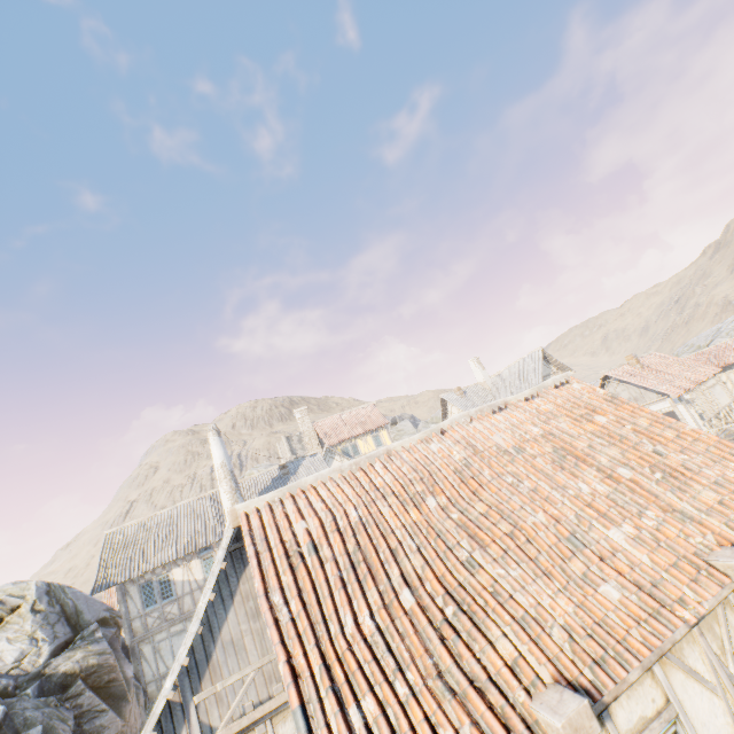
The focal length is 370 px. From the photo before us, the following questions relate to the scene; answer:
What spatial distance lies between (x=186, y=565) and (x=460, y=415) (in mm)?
19695

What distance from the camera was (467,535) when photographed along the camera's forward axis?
512 cm

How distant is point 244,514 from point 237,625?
1.92 metres

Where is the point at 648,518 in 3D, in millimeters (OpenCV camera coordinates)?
(3908, 2109, 5094)

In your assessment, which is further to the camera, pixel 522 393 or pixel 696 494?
pixel 522 393

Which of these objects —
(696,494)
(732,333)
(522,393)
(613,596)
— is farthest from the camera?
(732,333)

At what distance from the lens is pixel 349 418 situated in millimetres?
38344

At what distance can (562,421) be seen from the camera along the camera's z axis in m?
7.19

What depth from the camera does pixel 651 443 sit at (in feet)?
21.1

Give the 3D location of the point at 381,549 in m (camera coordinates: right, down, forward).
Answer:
(0.20, 2.54, 5.11)

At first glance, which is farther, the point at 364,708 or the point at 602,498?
the point at 602,498

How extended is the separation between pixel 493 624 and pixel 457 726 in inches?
40.2

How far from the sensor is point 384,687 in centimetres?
366

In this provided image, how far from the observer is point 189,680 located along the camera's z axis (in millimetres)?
5629

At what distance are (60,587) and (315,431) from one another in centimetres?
2408

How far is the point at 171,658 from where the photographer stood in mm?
18406

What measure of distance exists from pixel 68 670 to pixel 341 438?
79.1 feet

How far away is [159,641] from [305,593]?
20.1 meters

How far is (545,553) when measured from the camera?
190 inches

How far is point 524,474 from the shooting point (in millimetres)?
6059

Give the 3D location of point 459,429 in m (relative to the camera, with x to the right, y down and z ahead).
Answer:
(1.85, 1.25, 7.34)

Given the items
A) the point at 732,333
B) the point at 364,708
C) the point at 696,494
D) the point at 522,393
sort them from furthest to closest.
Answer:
the point at 732,333 → the point at 522,393 → the point at 696,494 → the point at 364,708

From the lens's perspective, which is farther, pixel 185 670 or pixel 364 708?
pixel 185 670
